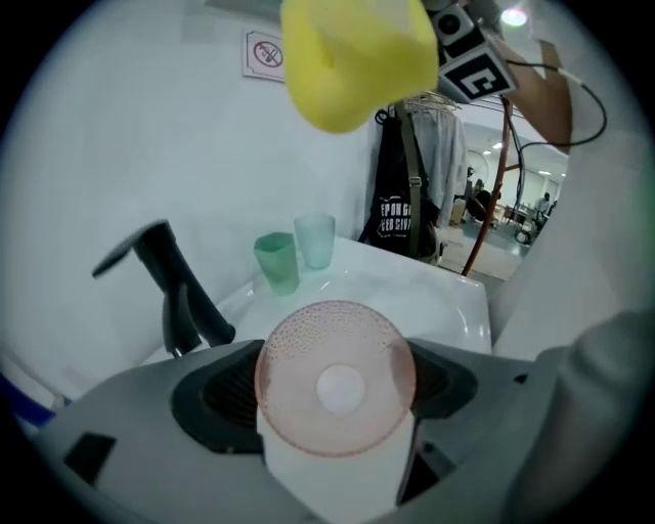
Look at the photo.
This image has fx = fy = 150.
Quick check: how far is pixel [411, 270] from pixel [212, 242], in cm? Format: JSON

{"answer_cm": 37.6}

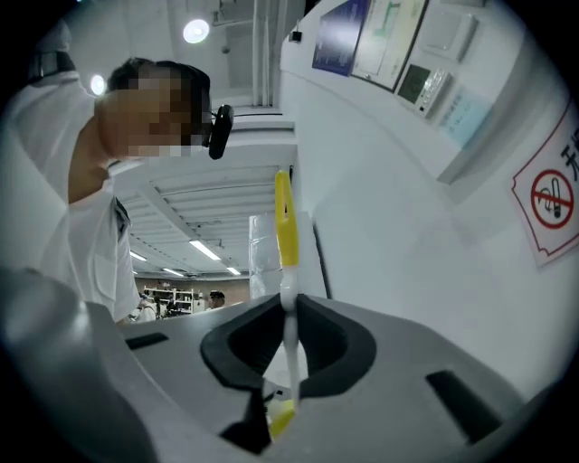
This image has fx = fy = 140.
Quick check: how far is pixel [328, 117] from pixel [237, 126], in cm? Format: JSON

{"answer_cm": 101.4}

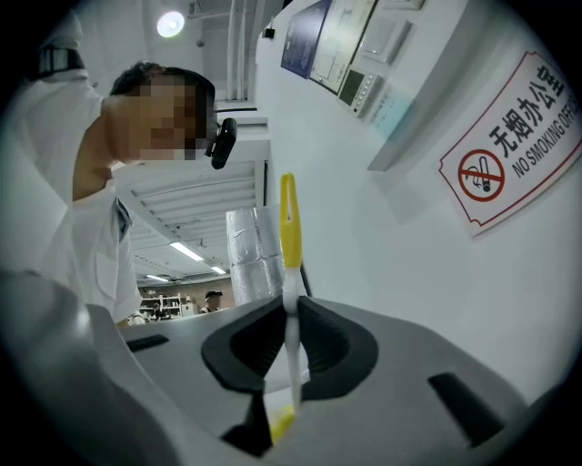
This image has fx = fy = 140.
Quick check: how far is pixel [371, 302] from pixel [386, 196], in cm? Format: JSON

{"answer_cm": 25.8}

